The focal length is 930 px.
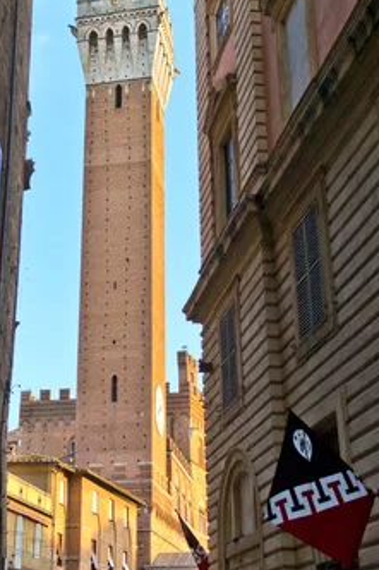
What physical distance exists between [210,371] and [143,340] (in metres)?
45.9

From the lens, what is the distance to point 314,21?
1403cm

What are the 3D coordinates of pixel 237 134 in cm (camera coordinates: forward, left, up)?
(1806, -92, 290)

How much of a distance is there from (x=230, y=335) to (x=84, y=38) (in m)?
60.0

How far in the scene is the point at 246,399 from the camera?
16137 millimetres

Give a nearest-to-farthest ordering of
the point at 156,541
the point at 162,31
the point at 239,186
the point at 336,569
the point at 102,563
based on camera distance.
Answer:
the point at 336,569
the point at 239,186
the point at 102,563
the point at 156,541
the point at 162,31

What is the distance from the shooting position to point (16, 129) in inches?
804

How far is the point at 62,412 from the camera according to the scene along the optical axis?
79116 mm

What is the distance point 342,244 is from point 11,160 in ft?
30.9

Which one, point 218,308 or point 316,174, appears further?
point 218,308

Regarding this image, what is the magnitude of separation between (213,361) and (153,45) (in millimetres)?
56759

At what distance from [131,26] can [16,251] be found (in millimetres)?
54141

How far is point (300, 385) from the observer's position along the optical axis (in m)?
13.6

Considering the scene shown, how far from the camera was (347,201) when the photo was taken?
1206 cm

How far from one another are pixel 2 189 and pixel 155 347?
47.6m

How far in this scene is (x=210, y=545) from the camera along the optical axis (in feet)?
61.5

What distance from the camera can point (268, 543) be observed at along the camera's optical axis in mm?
14183

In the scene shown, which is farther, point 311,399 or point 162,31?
point 162,31

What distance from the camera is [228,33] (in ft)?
64.0

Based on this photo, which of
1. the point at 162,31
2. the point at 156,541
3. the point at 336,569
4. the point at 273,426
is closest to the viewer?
the point at 336,569

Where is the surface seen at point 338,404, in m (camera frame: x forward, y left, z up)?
(11.84, -1.89, -1.51)

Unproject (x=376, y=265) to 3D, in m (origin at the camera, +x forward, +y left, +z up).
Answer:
(10.97, -2.18, 0.23)

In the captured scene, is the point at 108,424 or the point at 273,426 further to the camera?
the point at 108,424
